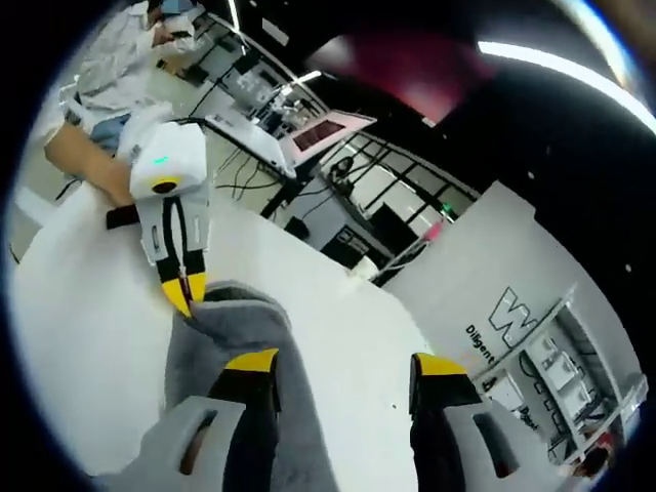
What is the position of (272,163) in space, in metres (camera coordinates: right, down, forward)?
(-0.156, -0.206, 0.434)

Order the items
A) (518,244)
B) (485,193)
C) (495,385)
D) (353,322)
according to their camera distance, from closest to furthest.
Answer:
(353,322)
(495,385)
(518,244)
(485,193)

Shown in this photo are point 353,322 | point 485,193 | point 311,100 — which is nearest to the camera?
point 353,322

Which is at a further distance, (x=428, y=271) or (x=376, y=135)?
(x=376, y=135)

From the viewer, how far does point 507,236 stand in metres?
2.088

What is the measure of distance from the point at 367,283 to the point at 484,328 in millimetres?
2099

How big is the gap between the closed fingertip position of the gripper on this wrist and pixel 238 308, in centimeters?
15.1

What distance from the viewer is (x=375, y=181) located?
15.721 ft

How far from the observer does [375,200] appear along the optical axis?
4.582 m

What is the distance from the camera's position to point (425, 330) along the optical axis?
7.839 feet

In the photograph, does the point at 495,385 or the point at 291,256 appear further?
the point at 495,385

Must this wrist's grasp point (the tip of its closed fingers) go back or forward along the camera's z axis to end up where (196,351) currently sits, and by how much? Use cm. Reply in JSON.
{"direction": "forward", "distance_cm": 3.5}

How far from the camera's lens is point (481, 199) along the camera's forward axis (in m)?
2.410

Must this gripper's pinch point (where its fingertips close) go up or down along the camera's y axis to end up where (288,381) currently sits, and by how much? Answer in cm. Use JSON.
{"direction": "down", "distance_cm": 9.8}

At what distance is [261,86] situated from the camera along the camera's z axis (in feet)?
13.673

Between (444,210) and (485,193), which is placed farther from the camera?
(444,210)

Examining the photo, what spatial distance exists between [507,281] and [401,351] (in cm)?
228.2

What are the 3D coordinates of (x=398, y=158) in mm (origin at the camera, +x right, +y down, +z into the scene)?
(1333, -2313, 4650)

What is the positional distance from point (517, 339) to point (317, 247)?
2513 mm

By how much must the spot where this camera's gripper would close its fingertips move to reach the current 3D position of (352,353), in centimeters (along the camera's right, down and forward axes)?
(0.8, 13.4, 26.4)

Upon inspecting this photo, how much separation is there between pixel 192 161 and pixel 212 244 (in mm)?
207

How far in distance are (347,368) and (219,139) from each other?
3.811m

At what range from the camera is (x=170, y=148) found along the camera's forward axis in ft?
0.344

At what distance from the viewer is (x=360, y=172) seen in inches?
205.45

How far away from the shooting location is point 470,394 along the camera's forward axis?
0.199 feet

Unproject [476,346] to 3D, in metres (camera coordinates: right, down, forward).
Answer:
(1.553, 1.055, 1.999)

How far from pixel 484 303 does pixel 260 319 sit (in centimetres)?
262.3
